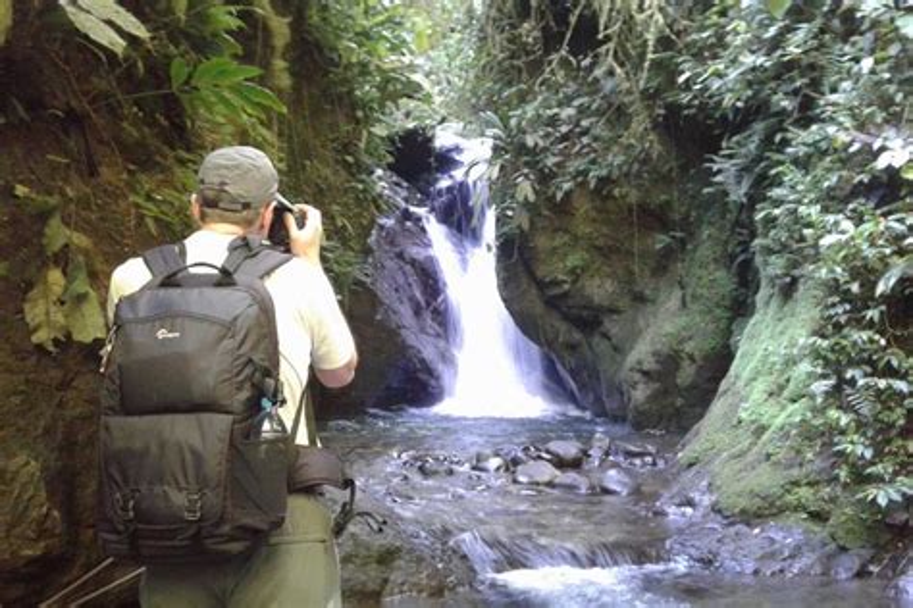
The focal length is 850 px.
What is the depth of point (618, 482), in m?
7.936
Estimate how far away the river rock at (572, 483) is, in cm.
807.0
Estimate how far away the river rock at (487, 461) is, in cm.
871.1
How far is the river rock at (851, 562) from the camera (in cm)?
543.4
